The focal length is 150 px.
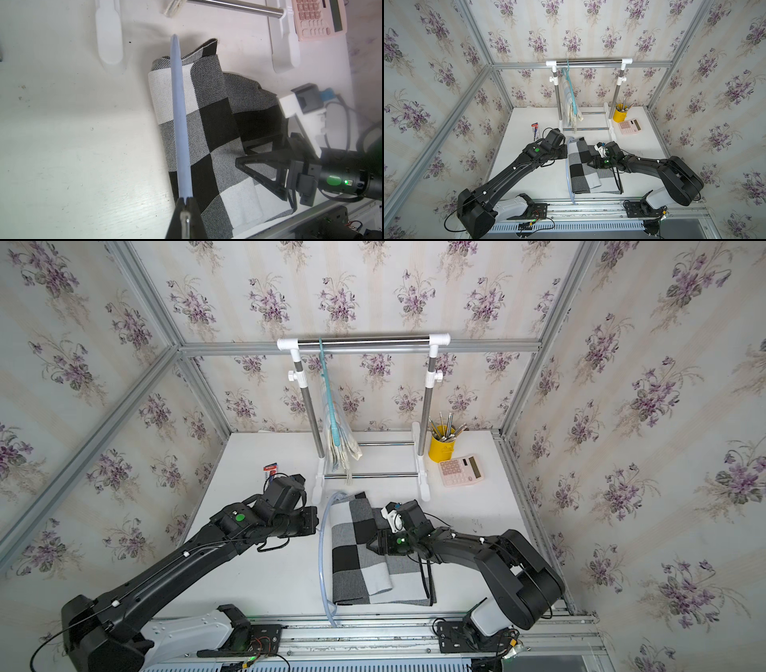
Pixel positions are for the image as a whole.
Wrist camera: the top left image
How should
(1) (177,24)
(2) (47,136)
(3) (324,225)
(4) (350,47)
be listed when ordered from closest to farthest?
(2) (47,136)
(1) (177,24)
(3) (324,225)
(4) (350,47)

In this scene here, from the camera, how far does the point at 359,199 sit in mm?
200

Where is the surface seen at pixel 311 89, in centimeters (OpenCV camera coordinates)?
(15.3, -3.6, 19.4)

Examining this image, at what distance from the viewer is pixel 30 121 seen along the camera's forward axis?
7.72 inches

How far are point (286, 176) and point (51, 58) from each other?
360 millimetres

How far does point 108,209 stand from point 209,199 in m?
0.159

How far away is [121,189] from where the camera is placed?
23.3 cm

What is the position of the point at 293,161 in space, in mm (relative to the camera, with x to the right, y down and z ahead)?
(134, 51, 199)

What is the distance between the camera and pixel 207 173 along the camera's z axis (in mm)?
254

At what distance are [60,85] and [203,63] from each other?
0.217 meters

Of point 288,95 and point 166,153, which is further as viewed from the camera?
point 166,153

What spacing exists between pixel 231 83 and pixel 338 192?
215 mm

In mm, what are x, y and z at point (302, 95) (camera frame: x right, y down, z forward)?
(143, -29, 196)

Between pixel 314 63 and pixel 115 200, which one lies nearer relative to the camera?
pixel 115 200

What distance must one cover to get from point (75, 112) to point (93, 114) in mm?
23

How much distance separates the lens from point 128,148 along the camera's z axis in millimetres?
239

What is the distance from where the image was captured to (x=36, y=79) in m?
0.200

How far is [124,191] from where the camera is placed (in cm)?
23.4

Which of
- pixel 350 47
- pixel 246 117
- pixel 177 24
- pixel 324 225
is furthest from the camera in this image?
pixel 350 47

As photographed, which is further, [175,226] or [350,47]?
[350,47]

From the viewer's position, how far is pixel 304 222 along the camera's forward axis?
378mm

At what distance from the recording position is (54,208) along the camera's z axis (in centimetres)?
20.2
